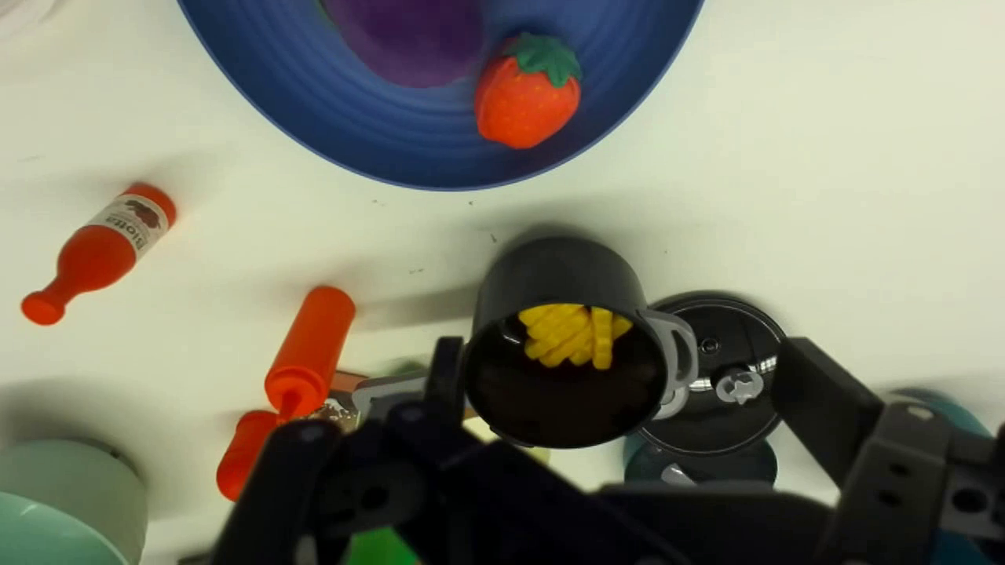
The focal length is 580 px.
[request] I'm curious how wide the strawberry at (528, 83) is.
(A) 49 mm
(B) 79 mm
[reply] A
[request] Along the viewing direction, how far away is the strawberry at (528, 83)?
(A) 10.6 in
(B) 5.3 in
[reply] A
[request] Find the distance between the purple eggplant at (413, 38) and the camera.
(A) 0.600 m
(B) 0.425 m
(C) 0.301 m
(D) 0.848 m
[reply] C
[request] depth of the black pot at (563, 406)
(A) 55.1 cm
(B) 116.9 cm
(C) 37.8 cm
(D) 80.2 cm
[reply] C
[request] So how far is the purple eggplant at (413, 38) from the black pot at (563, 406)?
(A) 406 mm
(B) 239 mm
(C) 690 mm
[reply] B
